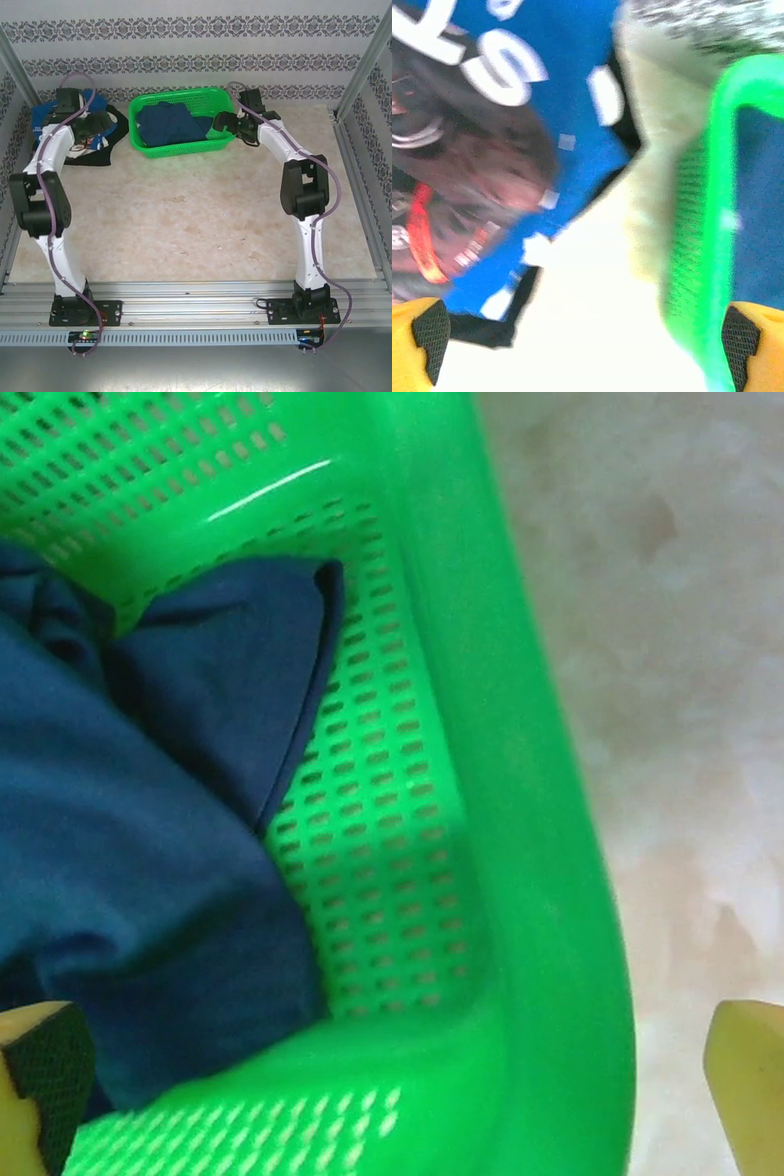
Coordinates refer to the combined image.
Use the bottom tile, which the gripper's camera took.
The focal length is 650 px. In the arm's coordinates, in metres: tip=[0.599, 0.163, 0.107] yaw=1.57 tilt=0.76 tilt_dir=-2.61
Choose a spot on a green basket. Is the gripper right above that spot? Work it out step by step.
Green basket: at (528, 801)
Where the gripper would land: (540, 977)
Error right in the image ~ 0.022 m
Error up in the image ~ 0.031 m
Image right, in the arm's axes = (cos(yaw), sin(yaw)) = (cos(1.57), sin(1.57)) = (0.001, 1.000)
Image up, in the arm's axes = (-sin(yaw), cos(yaw)) = (-1.000, 0.001)
Move = error right * image right + error up * image up = 0.022 * (0.001, 1.000) + 0.031 * (-1.000, 0.001) = (-0.031, 0.022) m
Target = tip + move = (0.599, 0.163) + (-0.031, 0.022) = (0.568, 0.185) m
Length of the move = sqrt((-0.031)**2 + 0.022**2) = 0.038 m
Lined up (within 0.02 m)? 0.038 >= 0.02, so no
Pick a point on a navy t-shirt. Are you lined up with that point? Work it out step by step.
Navy t-shirt: at (36, 834)
Where the gripper would land: (540, 977)
Error right in the image ~ -0.135 m
Error up in the image ~ 0.040 m
Image right, in the arm's axes = (cos(yaw), sin(yaw)) = (cos(1.57), sin(1.57)) = (0.001, 1.000)
Image up, in the arm's axes = (-sin(yaw), cos(yaw)) = (-1.000, 0.001)
Move = error right * image right + error up * image up = -0.135 * (0.001, 1.000) + 0.040 * (-1.000, 0.001) = (-0.040, -0.135) m
Target = tip + move = (0.599, 0.163) + (-0.040, -0.135) = (0.559, 0.028) m
Length of the move = sqrt((-0.040)**2 + (-0.135)**2) = 0.141 m
Lined up (within 0.02 m)? 0.141 >= 0.02, so no
